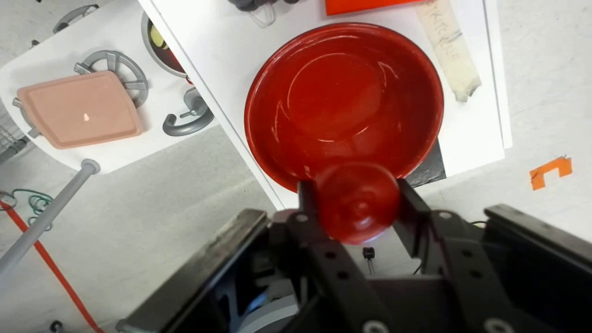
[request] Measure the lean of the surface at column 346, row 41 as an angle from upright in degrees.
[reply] 30 deg.
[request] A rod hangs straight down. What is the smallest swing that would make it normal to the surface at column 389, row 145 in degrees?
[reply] 55 deg.
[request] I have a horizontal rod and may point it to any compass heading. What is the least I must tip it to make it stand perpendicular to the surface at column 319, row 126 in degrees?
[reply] 83 deg.
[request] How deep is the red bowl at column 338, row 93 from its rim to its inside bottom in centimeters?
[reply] 5 centimetres.
